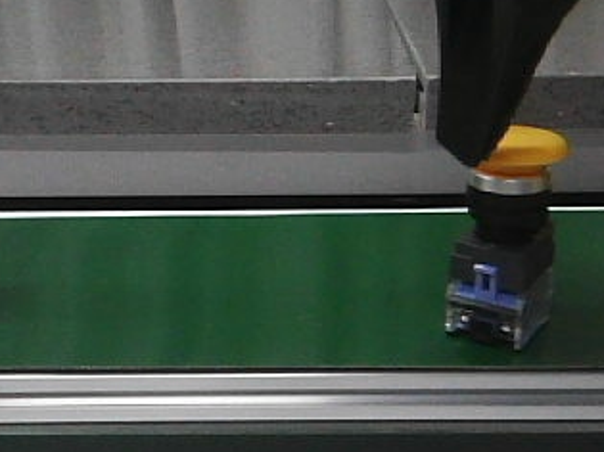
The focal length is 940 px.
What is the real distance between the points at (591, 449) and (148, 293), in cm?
20.1
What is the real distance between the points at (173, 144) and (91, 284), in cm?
29.7
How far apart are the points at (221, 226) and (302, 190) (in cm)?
23.8
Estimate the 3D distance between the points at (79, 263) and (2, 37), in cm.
102.8
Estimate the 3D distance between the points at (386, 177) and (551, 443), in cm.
31.6
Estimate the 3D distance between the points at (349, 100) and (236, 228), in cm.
21.9
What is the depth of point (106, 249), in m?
0.438
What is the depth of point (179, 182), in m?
0.694
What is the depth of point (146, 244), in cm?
44.4
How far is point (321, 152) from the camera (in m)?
0.681
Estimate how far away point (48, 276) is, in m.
0.411
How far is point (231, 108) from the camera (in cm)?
64.9
